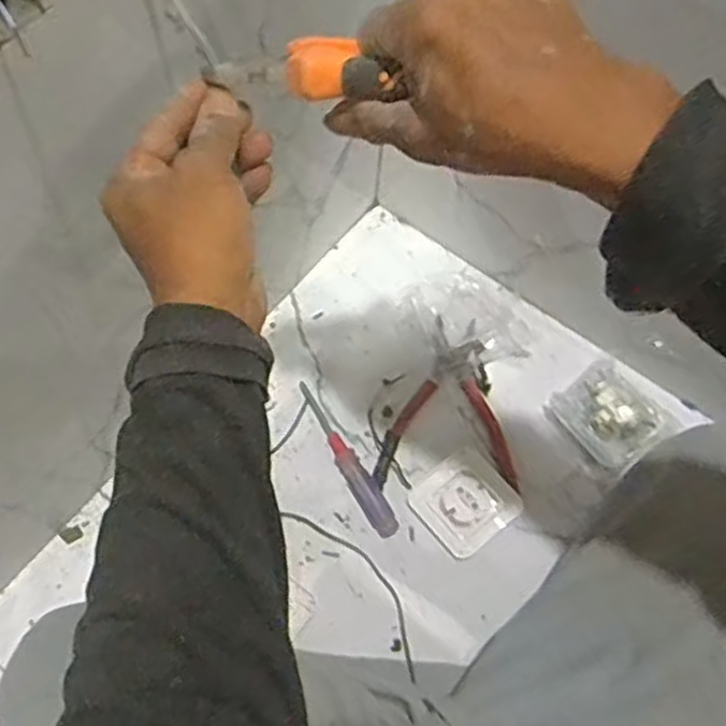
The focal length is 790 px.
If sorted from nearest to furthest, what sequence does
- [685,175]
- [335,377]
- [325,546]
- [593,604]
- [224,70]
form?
1. [685,175]
2. [224,70]
3. [593,604]
4. [325,546]
5. [335,377]

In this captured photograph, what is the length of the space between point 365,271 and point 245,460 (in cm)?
52.3

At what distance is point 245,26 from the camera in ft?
1.658

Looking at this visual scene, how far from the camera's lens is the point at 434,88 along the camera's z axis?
1.200ft

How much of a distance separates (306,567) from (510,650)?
20.0 centimetres

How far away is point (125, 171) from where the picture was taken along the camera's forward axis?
15.74 inches

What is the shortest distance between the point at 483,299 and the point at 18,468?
47.1cm

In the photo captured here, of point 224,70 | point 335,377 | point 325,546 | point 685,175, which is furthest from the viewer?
point 335,377

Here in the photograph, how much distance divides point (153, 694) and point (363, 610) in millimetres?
415

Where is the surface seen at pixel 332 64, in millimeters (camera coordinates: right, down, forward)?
(-16, -144, 401)

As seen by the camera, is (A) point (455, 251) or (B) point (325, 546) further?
(A) point (455, 251)

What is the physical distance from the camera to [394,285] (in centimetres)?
84.0

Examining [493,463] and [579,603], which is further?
[493,463]

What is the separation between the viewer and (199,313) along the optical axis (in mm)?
363

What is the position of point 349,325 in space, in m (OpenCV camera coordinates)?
(-0.015, -0.037, 0.820)

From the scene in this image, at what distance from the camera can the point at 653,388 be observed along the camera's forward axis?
31.56 inches

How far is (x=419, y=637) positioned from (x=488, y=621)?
62 millimetres

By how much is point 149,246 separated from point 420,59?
14.8 centimetres

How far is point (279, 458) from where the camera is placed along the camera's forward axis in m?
0.763

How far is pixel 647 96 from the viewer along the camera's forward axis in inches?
13.56

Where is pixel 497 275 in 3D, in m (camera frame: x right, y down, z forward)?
(0.139, -0.089, 0.845)

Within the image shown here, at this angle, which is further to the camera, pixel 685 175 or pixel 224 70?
pixel 224 70

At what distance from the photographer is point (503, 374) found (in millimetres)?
800
